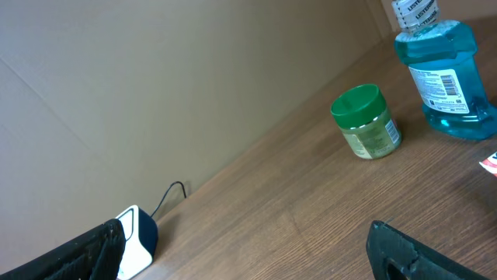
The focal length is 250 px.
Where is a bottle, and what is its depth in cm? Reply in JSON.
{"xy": [436, 43], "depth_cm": 23.8}
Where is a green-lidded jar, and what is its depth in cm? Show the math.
Position in the image: (359, 110)
Opposite edges: (350, 90), (382, 156)
Size in the image = √((382 − 350)² + (156 − 90)²) = 73 px
Real size ≈ 9.8 cm
Depth = focal length × real size ÷ size in the image = 250 × 9.8 ÷ 73 = 33.6 cm
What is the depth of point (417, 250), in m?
0.069
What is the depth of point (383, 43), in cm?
61.7
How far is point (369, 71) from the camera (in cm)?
55.5
